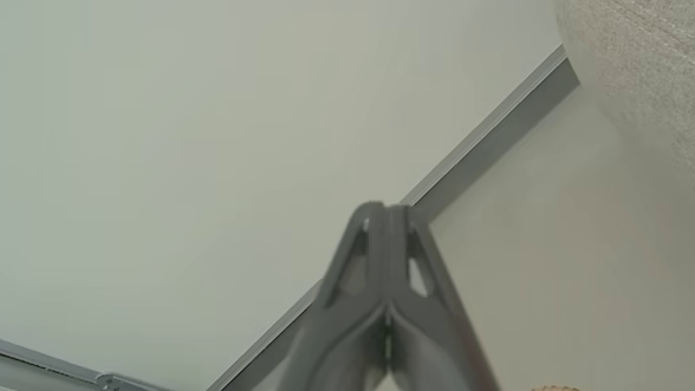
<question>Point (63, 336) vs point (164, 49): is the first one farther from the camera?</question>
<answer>Yes.</answer>
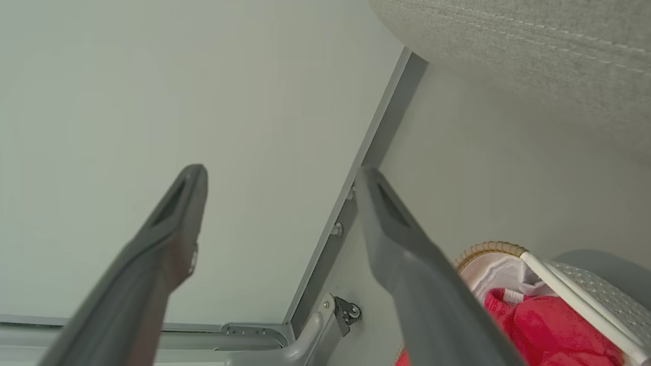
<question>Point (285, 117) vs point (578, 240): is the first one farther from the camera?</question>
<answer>Yes.</answer>
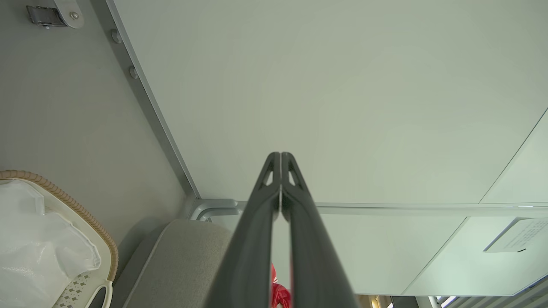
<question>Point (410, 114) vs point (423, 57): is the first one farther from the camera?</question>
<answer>Yes.</answer>
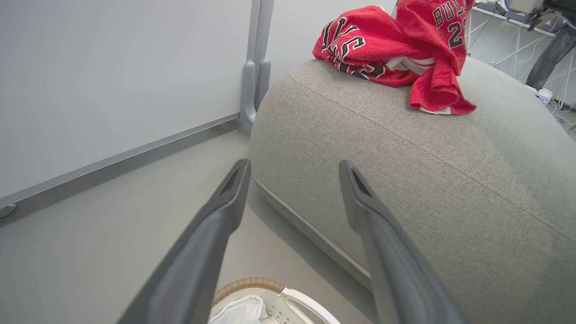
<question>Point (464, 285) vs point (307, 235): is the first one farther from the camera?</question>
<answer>No.</answer>
